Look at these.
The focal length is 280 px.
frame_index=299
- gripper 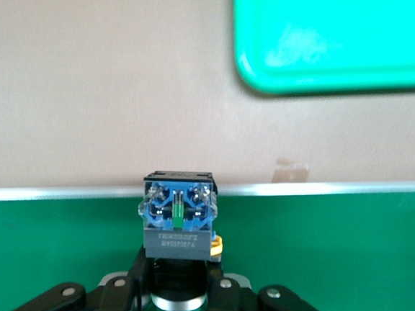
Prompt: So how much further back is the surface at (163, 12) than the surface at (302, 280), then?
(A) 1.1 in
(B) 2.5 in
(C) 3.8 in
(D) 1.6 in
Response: B

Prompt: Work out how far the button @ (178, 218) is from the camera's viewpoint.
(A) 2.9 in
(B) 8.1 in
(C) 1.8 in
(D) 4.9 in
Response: D

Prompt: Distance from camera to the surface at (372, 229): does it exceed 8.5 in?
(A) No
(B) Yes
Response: A

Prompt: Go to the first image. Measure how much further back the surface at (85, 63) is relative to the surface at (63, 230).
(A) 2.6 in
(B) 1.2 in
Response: A

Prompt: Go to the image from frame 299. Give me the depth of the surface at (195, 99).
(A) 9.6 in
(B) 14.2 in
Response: A

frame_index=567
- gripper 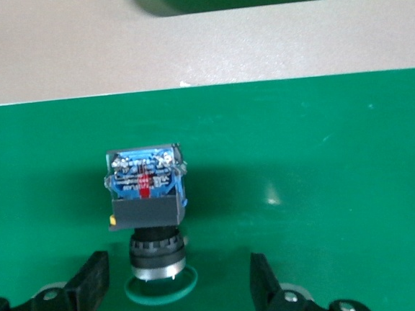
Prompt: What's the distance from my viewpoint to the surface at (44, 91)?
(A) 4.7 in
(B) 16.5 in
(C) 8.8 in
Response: C

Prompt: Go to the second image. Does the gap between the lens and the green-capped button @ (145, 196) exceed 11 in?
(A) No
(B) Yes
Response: A

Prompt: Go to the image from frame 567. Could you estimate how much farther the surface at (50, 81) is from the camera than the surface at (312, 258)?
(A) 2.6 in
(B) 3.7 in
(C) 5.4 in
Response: A

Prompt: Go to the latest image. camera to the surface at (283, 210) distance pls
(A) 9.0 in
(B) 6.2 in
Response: B

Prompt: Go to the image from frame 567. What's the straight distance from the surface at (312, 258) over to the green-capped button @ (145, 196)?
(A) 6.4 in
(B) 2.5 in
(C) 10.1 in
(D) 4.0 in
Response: D

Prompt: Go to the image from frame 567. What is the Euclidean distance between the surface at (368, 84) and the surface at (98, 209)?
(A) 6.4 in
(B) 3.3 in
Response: A

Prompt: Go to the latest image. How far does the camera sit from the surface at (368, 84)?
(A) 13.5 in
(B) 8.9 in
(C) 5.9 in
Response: C

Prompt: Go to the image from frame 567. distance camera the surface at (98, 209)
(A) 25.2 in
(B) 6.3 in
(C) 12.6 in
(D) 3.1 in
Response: B

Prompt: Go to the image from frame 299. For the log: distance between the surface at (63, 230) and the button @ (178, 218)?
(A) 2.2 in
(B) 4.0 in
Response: B

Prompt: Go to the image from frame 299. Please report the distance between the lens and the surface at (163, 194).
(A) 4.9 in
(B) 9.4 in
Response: A

